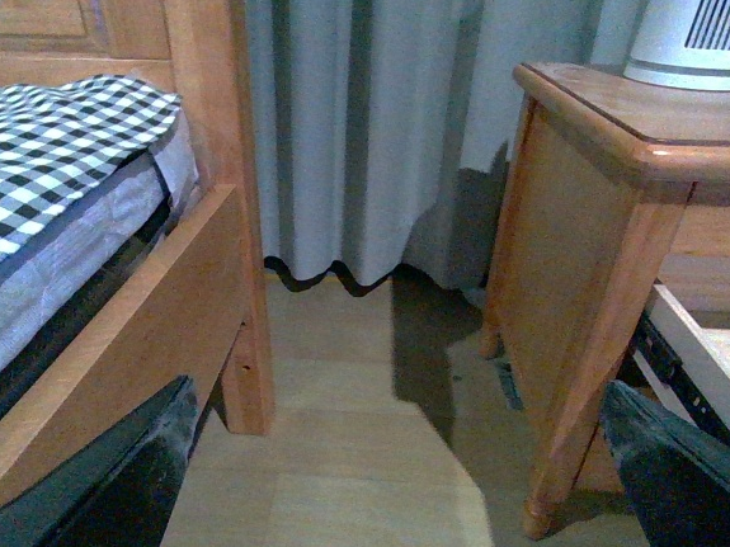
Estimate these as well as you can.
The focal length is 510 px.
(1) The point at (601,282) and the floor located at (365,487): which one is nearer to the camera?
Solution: The point at (601,282)
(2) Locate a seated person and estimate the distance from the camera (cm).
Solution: Seated person not found
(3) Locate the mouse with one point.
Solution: Can't see any mouse
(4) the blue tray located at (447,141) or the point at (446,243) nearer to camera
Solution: Can't see any blue tray
